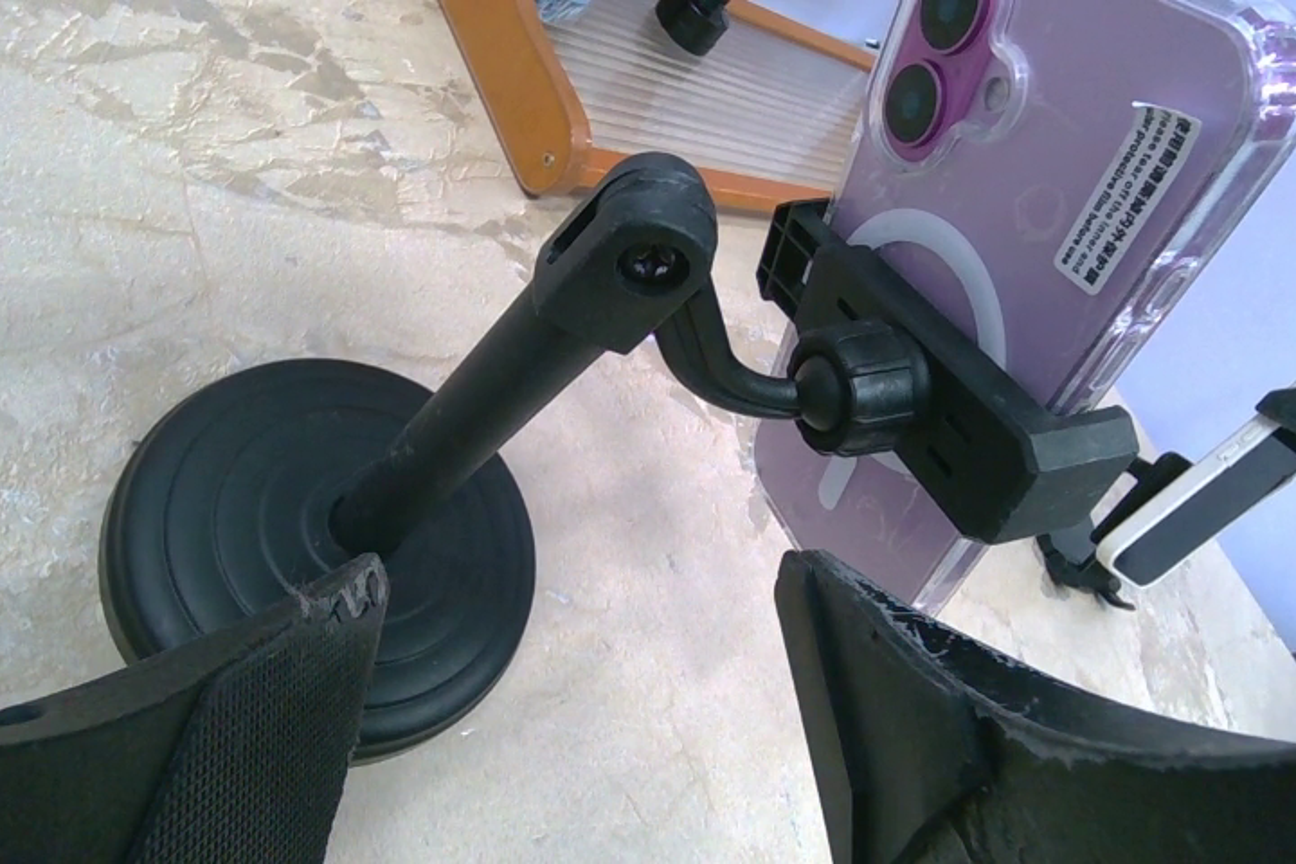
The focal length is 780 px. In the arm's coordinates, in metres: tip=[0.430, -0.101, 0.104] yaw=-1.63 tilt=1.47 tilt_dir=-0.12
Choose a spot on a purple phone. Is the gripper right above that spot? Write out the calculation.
Purple phone: at (1079, 134)
Spot straight below the gripper: (438, 681)
Gap right in the image ≈ 0.026 m
Gap up in the image ≈ 0.042 m
Image right, in the arm's axes = (cos(yaw), sin(yaw)) = (cos(-1.63), sin(-1.63)) = (-0.059, -0.998)
Image up, in the arm's axes = (-sin(yaw), cos(yaw)) = (0.998, -0.059)
Move = gap right × image right + gap up × image up = 0.026 × (-0.059, -0.998) + 0.042 × (0.998, -0.059) = (0.040, -0.028) m
Target = tip + move = (0.430, -0.101) + (0.040, -0.028) = (0.470, -0.129) m
Length of the move = √(0.040² + (-0.028)²) = 0.049 m
Lined up (within 0.02 m)? 0.049 ≥ 0.02, so no
